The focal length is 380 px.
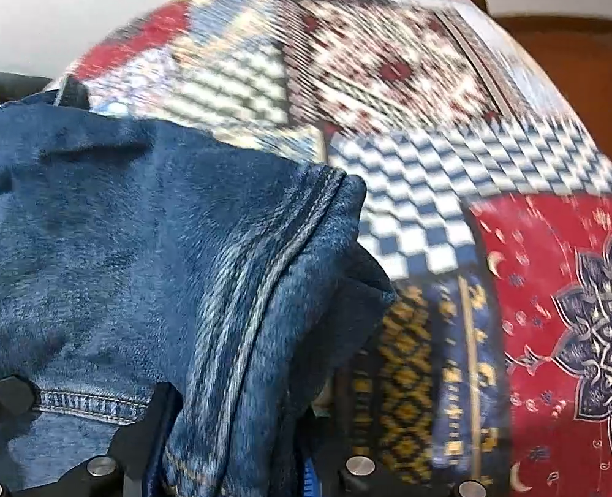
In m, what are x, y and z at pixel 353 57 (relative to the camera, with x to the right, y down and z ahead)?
(0.054, -0.186, 0.335)

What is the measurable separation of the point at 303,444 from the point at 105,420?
7.3cm

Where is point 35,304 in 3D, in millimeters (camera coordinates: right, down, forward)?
(-104, 19, 118)

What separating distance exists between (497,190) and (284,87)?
0.21 meters

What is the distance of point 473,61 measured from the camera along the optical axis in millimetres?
307

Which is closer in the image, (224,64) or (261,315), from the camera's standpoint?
(261,315)

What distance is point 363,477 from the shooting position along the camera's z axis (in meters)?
0.07

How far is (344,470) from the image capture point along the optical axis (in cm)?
7.2

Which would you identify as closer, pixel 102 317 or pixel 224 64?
pixel 102 317

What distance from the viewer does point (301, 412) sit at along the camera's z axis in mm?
92

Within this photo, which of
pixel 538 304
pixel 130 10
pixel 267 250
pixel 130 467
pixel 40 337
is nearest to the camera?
pixel 130 467

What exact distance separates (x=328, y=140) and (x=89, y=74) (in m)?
0.47

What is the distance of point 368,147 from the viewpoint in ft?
0.91

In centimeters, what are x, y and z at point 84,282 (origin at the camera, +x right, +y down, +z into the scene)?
(-8.1, 1.1, 12.1)

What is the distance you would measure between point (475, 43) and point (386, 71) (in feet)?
0.37

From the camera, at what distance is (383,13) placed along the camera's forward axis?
1.174 feet

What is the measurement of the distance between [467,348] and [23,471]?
192mm

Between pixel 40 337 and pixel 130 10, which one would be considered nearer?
pixel 40 337

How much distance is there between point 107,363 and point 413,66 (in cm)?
34.2

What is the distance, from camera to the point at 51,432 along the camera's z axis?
104 mm

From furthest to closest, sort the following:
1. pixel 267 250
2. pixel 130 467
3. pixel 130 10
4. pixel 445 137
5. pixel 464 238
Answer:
pixel 130 10, pixel 445 137, pixel 464 238, pixel 267 250, pixel 130 467

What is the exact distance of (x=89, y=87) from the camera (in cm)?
49.1

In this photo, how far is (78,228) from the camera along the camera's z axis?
12.6cm
